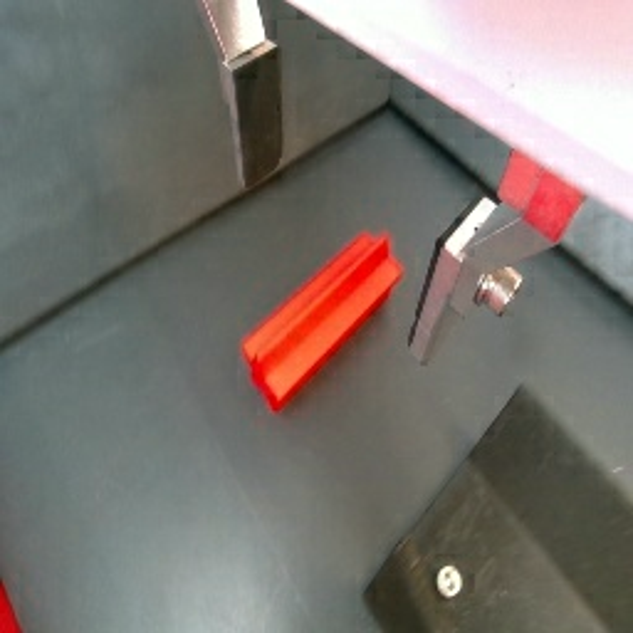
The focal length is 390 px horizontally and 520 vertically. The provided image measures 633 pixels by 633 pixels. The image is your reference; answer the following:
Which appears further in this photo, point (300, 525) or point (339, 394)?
point (339, 394)

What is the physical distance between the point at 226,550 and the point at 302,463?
5.0 cm

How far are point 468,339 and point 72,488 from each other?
0.775 feet

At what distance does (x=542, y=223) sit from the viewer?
0.091m

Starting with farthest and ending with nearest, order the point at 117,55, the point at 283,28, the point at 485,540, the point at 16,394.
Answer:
the point at 283,28, the point at 117,55, the point at 16,394, the point at 485,540

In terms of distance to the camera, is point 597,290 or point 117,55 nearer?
point 117,55

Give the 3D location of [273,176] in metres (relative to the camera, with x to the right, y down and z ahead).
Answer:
(-0.029, -0.086, 0.311)

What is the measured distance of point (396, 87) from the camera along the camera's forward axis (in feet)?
1.139

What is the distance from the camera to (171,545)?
0.189 metres

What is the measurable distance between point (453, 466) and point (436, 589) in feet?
0.168

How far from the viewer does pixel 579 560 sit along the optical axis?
17.6 centimetres

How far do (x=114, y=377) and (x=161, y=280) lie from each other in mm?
59

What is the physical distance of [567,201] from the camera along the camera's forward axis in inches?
3.34

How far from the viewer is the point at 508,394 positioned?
23.0 centimetres

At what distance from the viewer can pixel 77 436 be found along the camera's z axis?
0.212m

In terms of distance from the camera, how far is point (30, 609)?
176 mm

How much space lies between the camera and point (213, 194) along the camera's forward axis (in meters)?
0.282

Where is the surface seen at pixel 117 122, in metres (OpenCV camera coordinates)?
(-0.124, -0.096, 0.248)

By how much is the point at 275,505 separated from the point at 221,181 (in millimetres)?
177

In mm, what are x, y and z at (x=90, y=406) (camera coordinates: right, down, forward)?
(-125, 38, 220)

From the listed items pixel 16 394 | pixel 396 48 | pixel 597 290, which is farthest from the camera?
pixel 597 290

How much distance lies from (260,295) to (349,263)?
0.203 feet

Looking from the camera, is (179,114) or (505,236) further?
(179,114)
